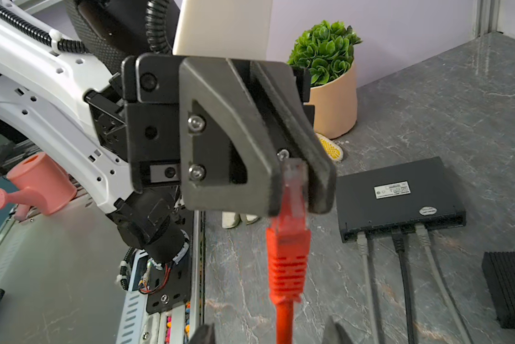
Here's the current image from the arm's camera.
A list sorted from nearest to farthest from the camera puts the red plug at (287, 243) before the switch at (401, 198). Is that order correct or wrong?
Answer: Correct.
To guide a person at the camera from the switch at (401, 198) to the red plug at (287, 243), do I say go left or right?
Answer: Left.
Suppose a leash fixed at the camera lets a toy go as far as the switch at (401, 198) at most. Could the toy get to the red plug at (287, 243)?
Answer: Yes.
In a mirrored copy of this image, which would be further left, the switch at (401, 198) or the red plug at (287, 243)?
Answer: The switch.
